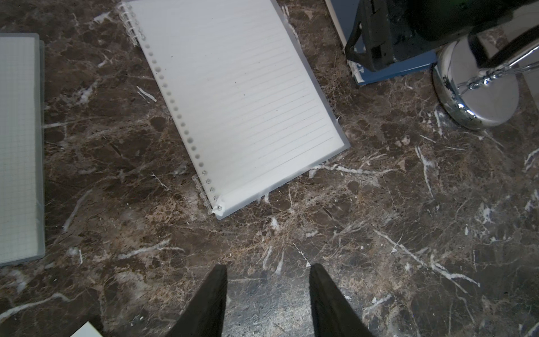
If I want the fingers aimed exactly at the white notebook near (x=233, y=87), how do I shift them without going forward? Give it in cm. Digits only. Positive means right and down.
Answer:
-4.2, -6.5
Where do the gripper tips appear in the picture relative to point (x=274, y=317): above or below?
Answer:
above
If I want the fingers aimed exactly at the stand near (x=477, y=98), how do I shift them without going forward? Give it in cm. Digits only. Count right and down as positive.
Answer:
32.0, -4.6
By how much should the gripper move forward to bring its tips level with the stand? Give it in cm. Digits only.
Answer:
23.7
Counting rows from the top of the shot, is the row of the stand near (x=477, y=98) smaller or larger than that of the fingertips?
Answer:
smaller
